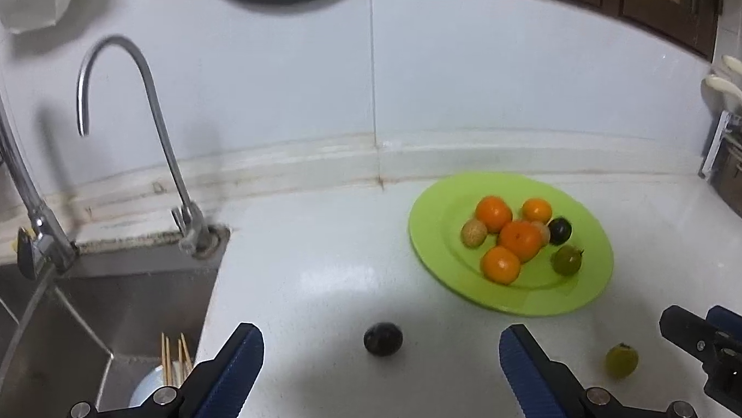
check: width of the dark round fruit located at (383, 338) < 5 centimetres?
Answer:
yes
